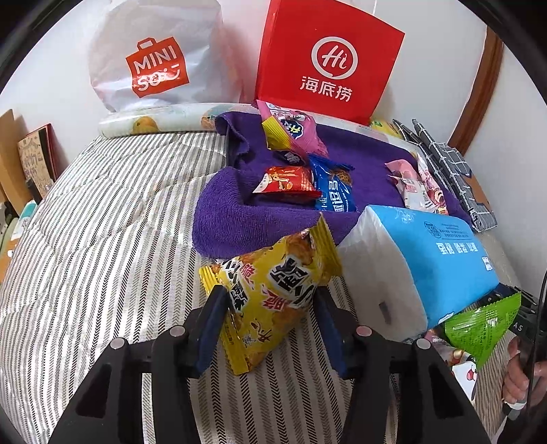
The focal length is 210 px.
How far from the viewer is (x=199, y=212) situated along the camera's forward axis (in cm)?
13.5

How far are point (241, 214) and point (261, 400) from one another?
0.109 metres

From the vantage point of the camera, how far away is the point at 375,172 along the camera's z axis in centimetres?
28.4

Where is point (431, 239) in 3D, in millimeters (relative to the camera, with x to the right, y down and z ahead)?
(103, 10, 109)

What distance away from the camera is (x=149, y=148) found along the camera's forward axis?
23.7 cm

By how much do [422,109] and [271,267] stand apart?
666 millimetres

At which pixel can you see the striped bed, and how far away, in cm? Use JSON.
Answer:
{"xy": [102, 239], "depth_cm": 13.2}

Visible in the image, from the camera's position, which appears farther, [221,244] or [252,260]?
[221,244]

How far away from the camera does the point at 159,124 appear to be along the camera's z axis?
9.83 inches

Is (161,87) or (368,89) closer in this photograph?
(161,87)

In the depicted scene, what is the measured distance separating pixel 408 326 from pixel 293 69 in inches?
14.66

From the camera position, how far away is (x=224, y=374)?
90 millimetres

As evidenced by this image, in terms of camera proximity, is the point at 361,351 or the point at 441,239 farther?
the point at 441,239

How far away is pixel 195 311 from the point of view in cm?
8.5

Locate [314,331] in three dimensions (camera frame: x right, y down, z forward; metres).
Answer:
(0.026, 0.068, 0.117)

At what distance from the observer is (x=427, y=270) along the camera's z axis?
0.092 metres

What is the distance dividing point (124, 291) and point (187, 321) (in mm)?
69

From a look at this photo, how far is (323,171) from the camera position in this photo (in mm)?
193
